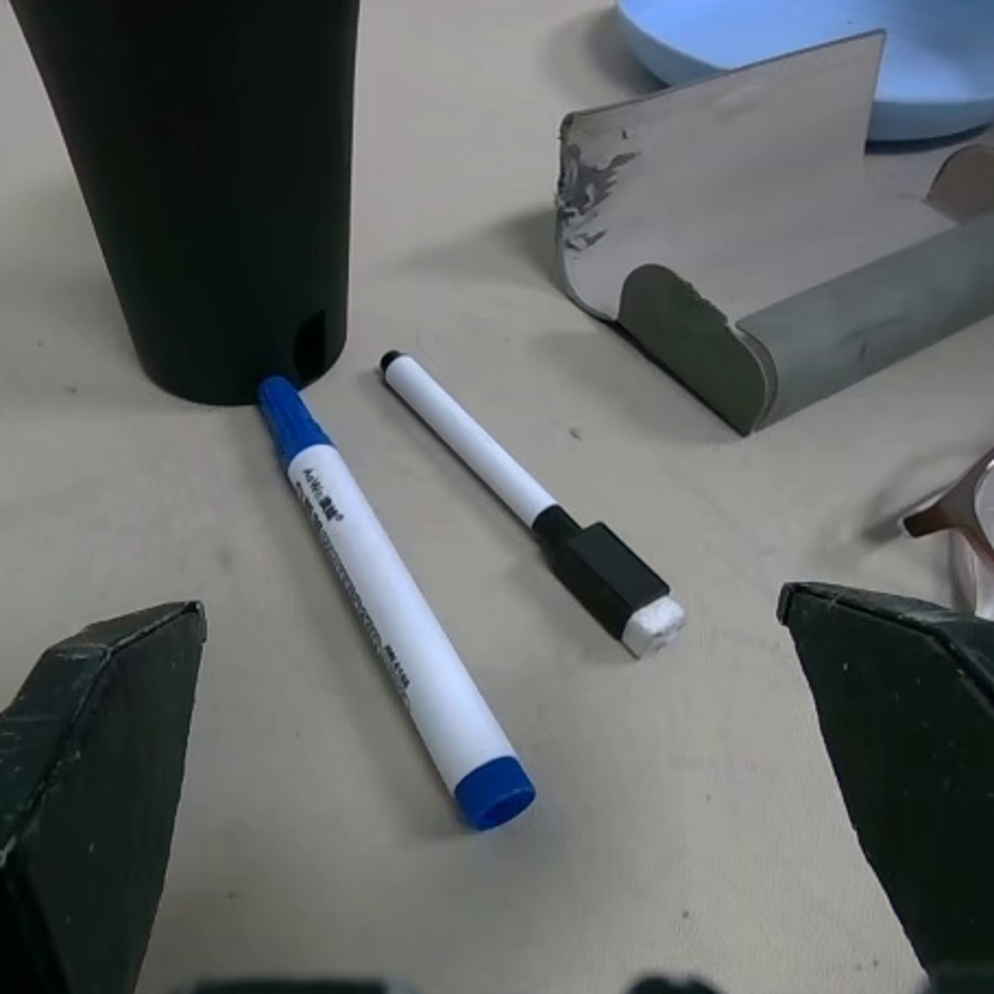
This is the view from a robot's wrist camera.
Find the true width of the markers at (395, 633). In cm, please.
About 1.2 cm.

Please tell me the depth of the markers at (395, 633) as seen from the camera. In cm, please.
About 15.7 cm.

